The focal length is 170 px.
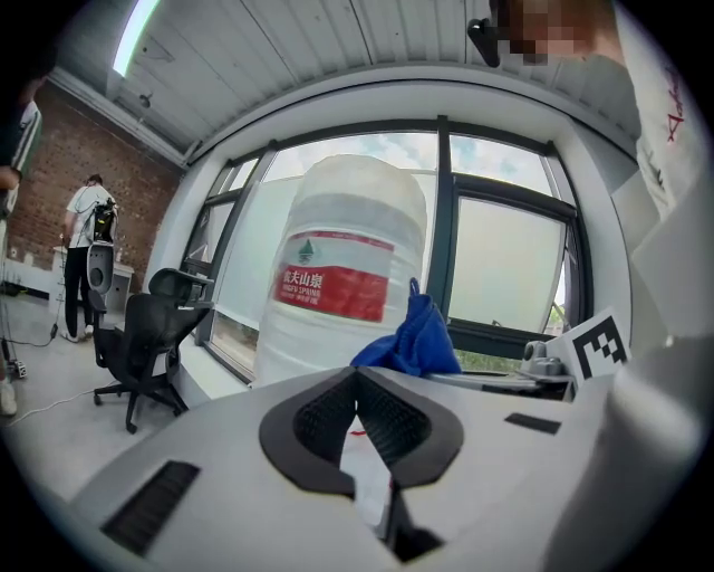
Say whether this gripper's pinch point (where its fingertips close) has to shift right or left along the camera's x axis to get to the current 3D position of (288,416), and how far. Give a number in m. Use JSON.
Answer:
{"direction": "left", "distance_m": 0.034}

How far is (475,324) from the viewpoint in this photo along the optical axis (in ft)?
2.100

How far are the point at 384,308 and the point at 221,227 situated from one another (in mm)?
2159

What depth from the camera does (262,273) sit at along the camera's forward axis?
1176 millimetres

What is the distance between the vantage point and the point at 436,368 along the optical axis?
12.5 cm

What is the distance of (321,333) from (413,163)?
4.156ft

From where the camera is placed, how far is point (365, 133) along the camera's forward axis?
1169 millimetres

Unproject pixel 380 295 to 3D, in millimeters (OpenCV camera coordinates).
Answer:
(28, 12, 198)

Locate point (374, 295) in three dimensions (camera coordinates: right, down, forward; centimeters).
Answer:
(2.0, 1.1, 19.5)

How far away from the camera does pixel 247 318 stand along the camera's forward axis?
114.3 centimetres

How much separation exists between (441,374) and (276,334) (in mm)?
188

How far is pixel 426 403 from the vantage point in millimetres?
60

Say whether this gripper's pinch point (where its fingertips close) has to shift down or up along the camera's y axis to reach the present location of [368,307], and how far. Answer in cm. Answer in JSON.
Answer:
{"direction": "up", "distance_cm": 2.8}

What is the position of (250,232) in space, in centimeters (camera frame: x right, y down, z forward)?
(-94.3, -46.5, 130.6)

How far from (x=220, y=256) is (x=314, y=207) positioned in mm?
1578

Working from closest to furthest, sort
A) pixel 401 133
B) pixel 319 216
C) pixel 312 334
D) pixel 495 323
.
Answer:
1. pixel 312 334
2. pixel 319 216
3. pixel 495 323
4. pixel 401 133

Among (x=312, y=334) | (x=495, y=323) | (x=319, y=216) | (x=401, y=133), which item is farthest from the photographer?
(x=401, y=133)

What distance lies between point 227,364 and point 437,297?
58.84 inches

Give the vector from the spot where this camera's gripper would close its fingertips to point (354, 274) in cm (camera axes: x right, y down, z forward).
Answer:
(-1.2, -6.6, 8.1)

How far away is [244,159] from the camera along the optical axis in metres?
1.678

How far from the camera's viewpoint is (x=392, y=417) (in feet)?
0.222

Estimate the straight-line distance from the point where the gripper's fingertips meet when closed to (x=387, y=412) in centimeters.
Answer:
4.1

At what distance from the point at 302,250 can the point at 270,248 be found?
1.182m

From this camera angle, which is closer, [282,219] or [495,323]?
[495,323]

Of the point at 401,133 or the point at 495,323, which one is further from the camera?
the point at 401,133

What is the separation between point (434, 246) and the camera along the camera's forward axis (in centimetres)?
72.9

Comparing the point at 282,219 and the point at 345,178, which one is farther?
the point at 282,219
